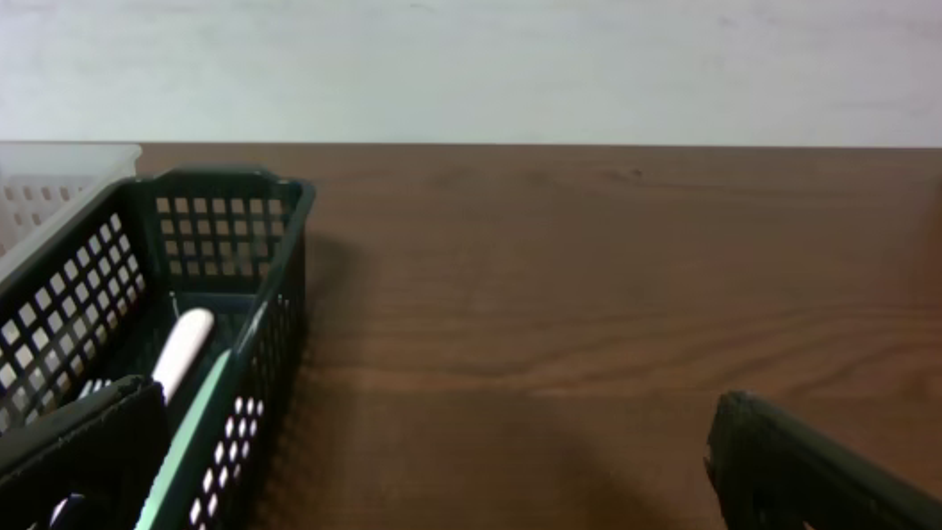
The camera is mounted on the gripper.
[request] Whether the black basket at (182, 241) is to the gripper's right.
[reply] no
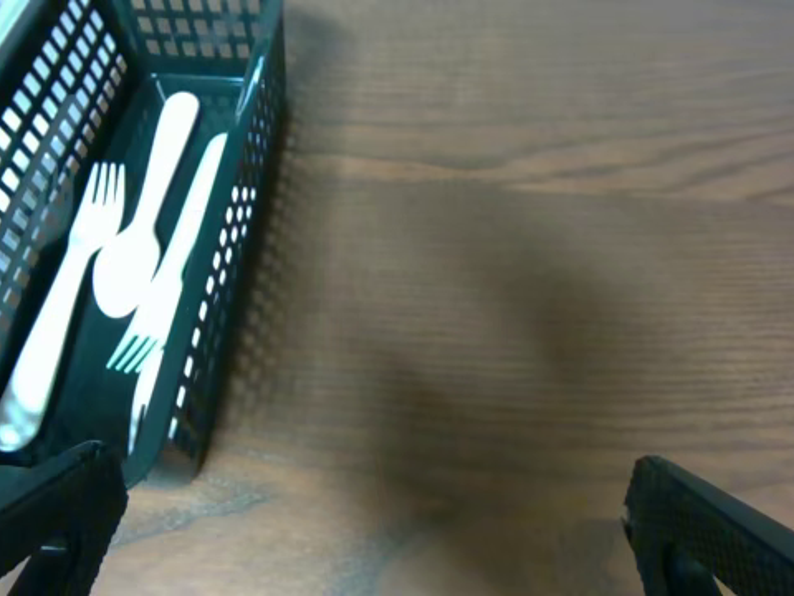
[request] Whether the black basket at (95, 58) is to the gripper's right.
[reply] no
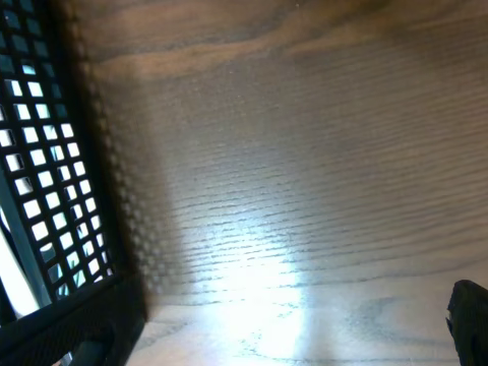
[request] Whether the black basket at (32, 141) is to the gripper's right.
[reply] no
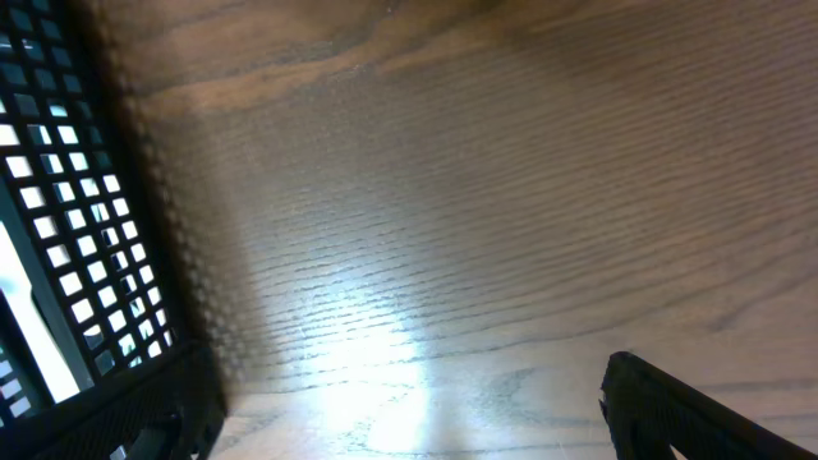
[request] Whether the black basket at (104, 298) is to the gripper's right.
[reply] no
